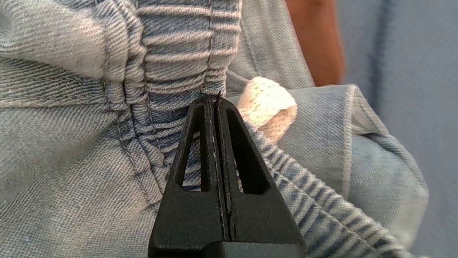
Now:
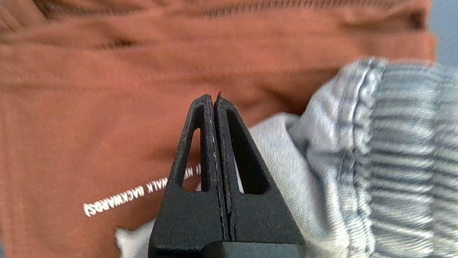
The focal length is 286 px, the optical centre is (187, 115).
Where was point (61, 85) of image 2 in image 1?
out of view
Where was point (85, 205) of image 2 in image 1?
out of view
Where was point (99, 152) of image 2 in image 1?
out of view
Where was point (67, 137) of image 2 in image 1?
out of view
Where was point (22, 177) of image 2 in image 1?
out of view
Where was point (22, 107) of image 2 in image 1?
out of view
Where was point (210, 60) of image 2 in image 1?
out of view
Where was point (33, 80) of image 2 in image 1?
out of view
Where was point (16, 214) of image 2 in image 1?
out of view
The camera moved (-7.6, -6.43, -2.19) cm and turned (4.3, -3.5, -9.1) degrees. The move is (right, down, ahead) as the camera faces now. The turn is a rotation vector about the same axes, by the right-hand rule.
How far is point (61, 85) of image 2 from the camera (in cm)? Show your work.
In image 1: out of view, so can't triangulate
Estimated depth ≈ 16.1 cm
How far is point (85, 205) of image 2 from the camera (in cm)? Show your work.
In image 1: out of view, so can't triangulate
Estimated depth ≈ 15.3 cm
